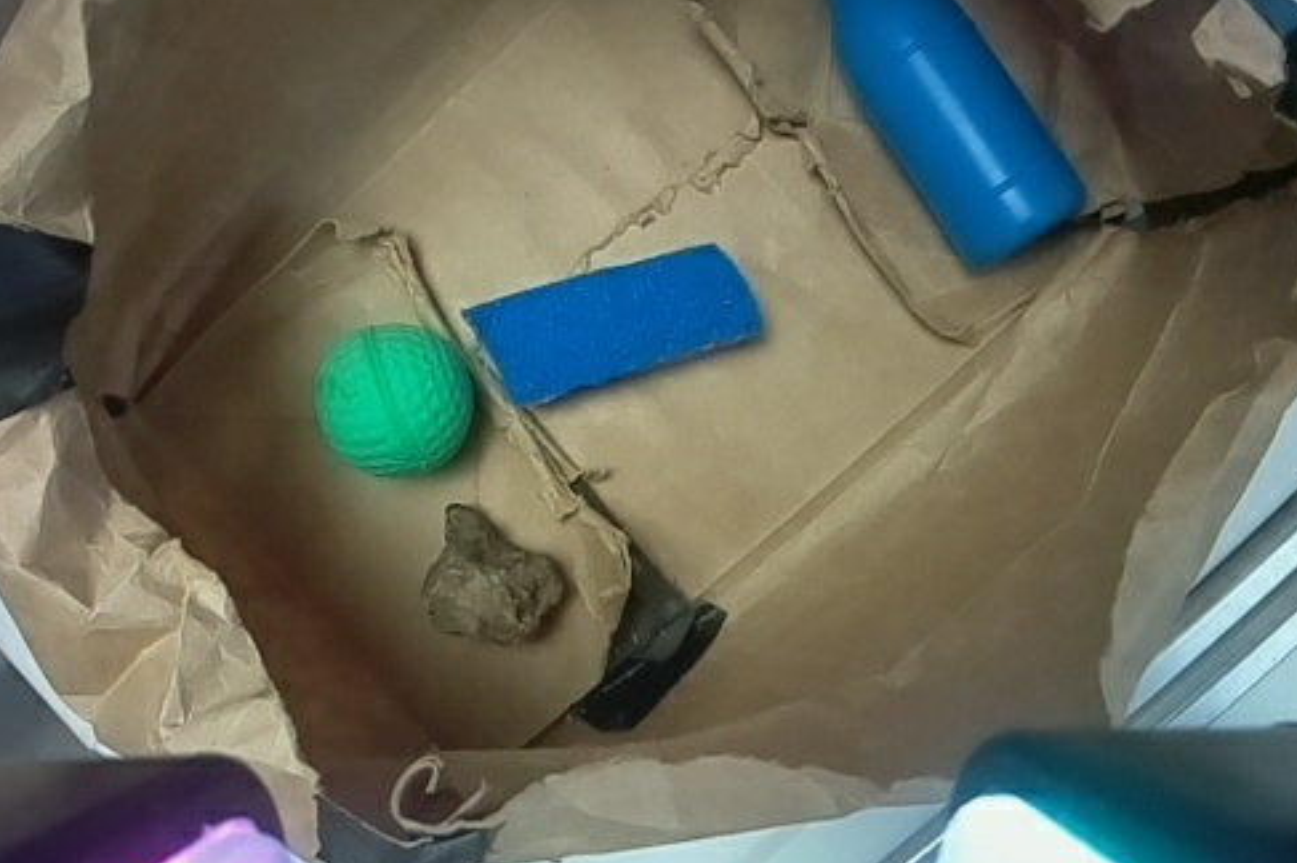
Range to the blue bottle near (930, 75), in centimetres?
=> 21.1 centimetres
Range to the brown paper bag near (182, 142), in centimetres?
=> 21.9 centimetres
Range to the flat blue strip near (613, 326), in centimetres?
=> 22.5 centimetres
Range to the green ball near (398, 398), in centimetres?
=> 21.3 centimetres
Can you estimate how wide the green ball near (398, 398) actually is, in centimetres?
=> 3.9 centimetres
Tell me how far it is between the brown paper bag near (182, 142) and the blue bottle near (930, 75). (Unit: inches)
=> 7.4 inches
